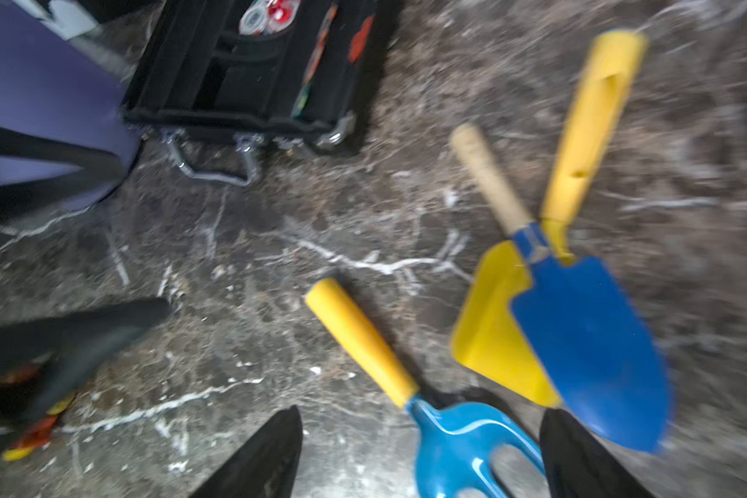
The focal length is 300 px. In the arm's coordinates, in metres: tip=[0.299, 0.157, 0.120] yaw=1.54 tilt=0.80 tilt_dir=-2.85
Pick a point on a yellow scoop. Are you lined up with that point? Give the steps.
Yellow scoop: pixel (491, 347)
Where the gripper would land if it went straight down: (473, 382)
Offset right in the picture ≈ 0.013 m
Offset up in the picture ≈ 0.020 m
Picture right, in the arm's axes = (cos(yaw), sin(yaw)) = (cos(1.54), sin(1.54)) = (0.031, 1.000)
Picture up, in the arm's axes = (-sin(yaw), cos(yaw)) = (-1.000, 0.031)
Move = offset right · picture right + offset up · picture up = 0.013 · (0.031, 1.000) + 0.020 · (-1.000, 0.031) = (-0.020, 0.014) m
New position = tip + move = (0.299, 0.157) + (-0.020, 0.014) = (0.279, 0.171) m
Length of the move = √((-0.020)² + 0.014²) = 0.024 m
Lined up (within 0.02 m)? 0.024 ≥ 0.02, so no
